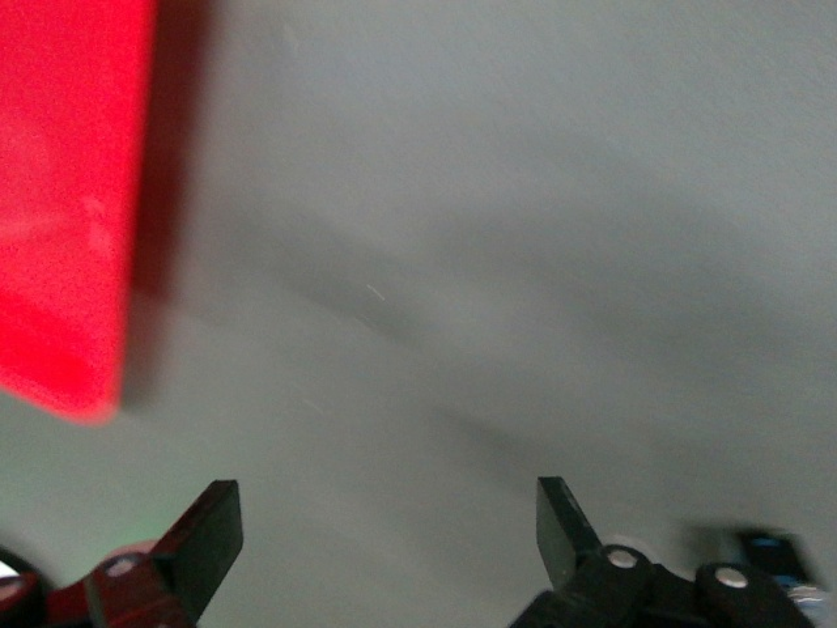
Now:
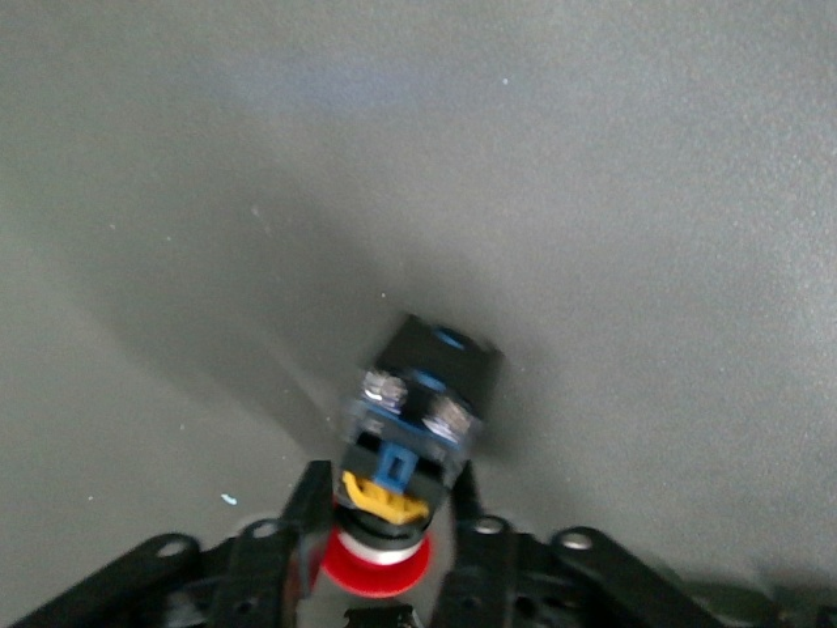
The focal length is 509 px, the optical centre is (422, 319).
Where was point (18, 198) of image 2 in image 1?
[460, 527]
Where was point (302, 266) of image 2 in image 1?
[649, 527]
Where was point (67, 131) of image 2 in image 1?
[493, 494]
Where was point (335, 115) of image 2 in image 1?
[659, 464]
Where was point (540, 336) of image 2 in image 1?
[803, 533]
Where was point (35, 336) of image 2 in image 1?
[468, 590]
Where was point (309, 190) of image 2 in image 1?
[648, 495]
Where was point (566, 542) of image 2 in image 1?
on the gripper
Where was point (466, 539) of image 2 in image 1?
on the gripper
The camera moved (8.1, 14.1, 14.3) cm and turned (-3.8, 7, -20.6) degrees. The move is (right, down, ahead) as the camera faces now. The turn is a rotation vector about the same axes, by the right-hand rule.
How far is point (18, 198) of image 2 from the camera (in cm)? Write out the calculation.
Match in image 1: (460, 527)
Lens distortion: small
With the camera's turn undone = (460, 527) rotated by (3.8, -7, 20.6) degrees = (330, 480)
Shift in x = 330 − 18 = 312 px
Pixels from centre = 330 − 422 = -92 px
Depth = (focal length × move right − pixels from centre × move ahead) ÷ shift = (509 × 8.1 − (-92) × 14.3) ÷ 312 = (4122.9 − (-1315.6)) ÷ 312 = 5438.5 ÷ 312 = 17.4 cm
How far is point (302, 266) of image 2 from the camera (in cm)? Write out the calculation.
Match in image 1: (649, 527)
Lens distortion: small
With the camera's turn undone = (649, 527) rotated by (3.8, -7, 20.6) degrees = (499, 534)
Shift in y = 534 − 266 = 268 px
Pixels from centre = 534 − 319 = 215 px
Depth = (focal length × move down − pixels from centre × move ahead) ÷ shift = (509 × 14.1 − 215 × 14.3) ÷ 268 = (7176.9 − 3074.5) ÷ 268 = 4102.4 ÷ 268 = 15.3 cm
